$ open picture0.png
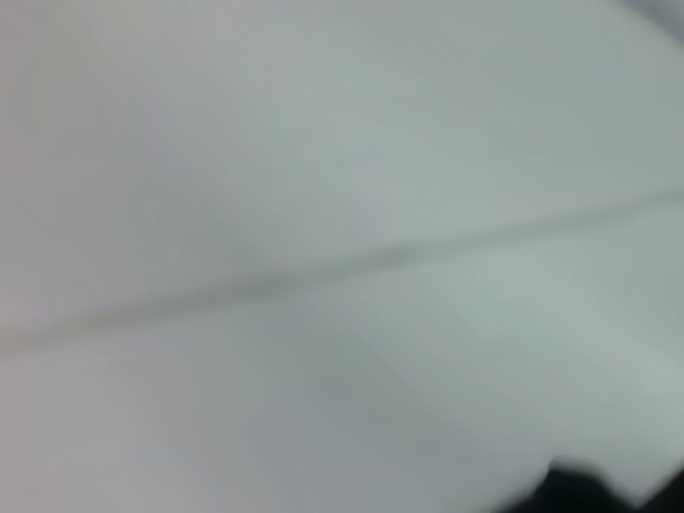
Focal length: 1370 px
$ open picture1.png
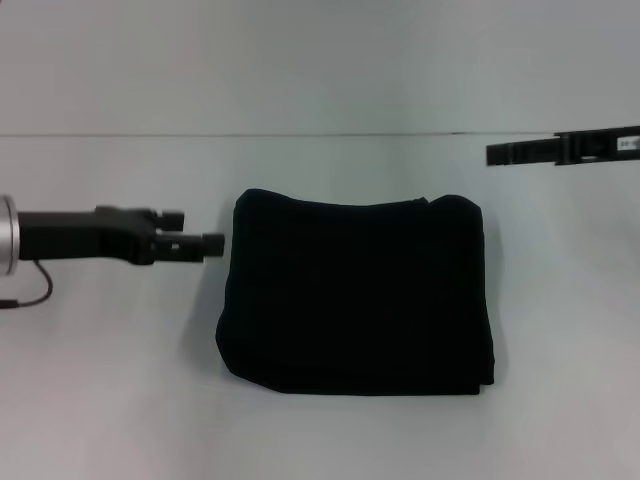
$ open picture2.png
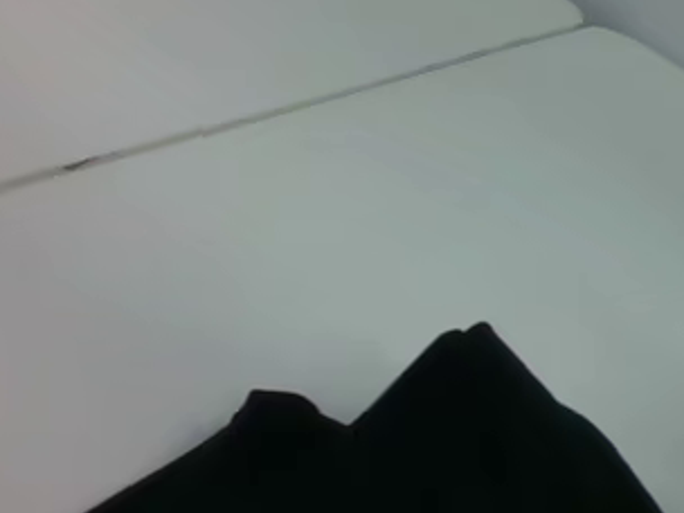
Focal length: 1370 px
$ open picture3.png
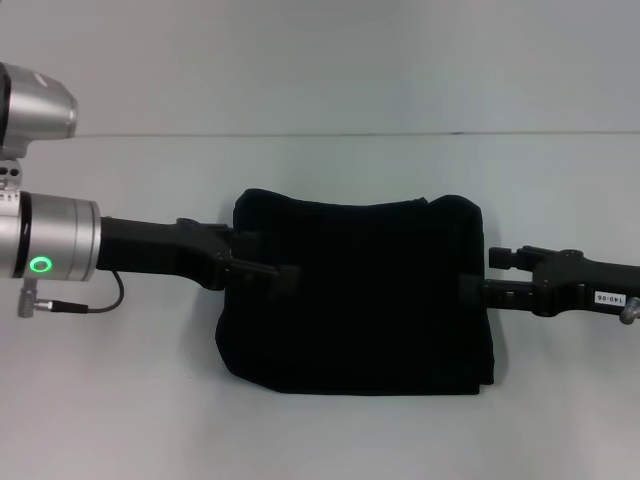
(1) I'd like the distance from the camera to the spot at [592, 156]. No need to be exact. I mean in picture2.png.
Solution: Around 0.69 m
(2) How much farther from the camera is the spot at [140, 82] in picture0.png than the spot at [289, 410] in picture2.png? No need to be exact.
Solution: 0.14 m
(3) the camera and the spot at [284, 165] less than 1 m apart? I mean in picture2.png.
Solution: Yes
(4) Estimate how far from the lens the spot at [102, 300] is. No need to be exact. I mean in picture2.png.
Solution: Around 0.45 m
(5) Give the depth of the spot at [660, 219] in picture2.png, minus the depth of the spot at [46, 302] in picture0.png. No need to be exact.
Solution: 0.22 m
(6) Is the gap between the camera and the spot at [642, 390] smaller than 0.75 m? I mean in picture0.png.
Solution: Yes
